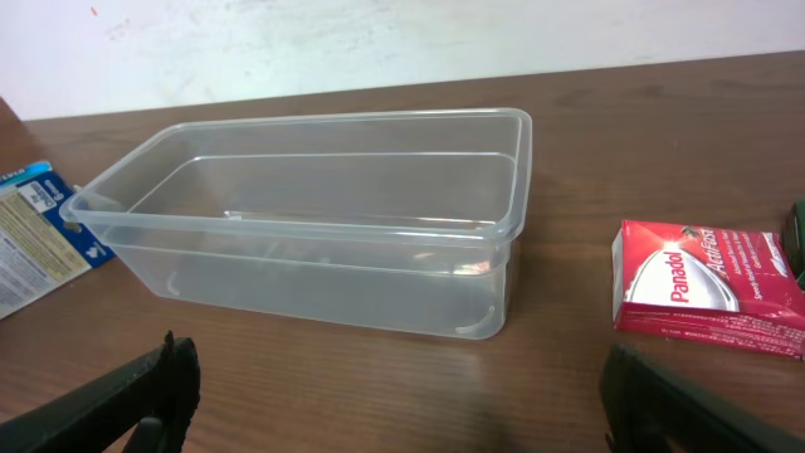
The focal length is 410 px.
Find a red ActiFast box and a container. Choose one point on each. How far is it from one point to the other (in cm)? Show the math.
Red ActiFast box: pixel (708, 290), depth ≈ 21.7 cm
Container: pixel (331, 246), depth ≈ 21.2 cm
Difference in the image plane ≈ 20.3 cm
Depth difference = 21.7 − 21.2 = 0.5 cm
Straight-line distance = √(difference in the image plane² + depth difference²) = √(20.3² + 0.5²) = 20.3 cm
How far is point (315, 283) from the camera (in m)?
0.248
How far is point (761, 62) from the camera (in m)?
0.449
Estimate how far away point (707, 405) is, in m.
0.068
